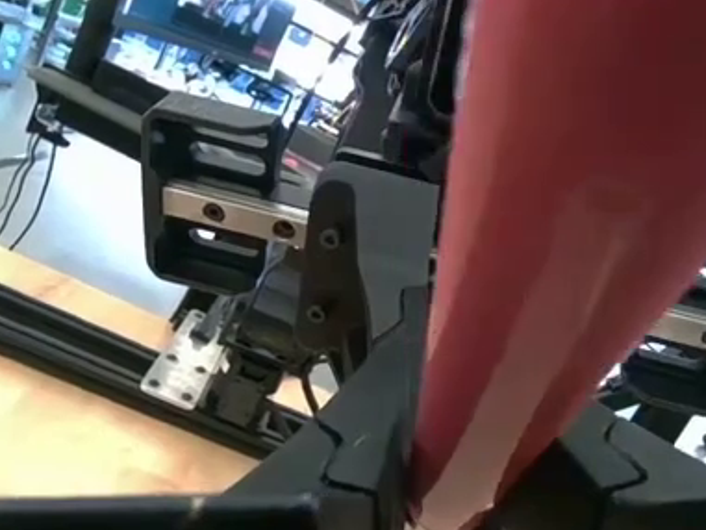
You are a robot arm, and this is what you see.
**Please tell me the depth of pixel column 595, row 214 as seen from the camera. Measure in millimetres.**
Its depth is about 39 millimetres.

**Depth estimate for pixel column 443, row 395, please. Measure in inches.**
Somewhere near 2.4 inches.

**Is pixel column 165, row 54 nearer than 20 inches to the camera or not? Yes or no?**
no

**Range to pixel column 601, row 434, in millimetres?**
The depth is 69 millimetres.

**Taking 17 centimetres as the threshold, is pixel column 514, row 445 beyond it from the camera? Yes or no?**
no

